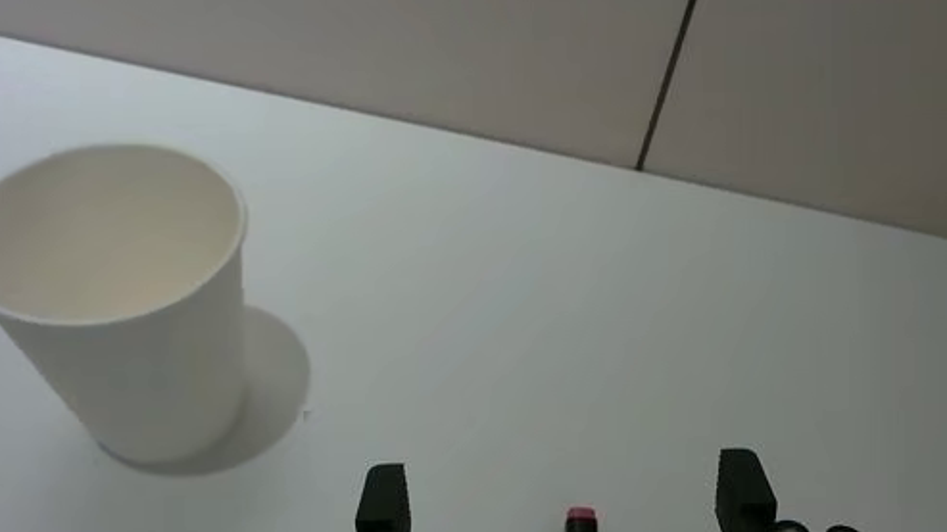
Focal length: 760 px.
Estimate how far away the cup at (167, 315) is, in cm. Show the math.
True size ≈ 12.0 cm
Endpoints: (33, 165), (241, 397)
Size in the image = √((241 − 33)² + (397 − 165)²) = 312 px
Depth = focal length × true size ÷ size in the image = 760 × 12.0 ÷ 312 = 29.2 cm
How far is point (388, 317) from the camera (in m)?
0.39
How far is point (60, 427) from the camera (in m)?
0.32
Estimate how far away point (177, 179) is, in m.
0.30
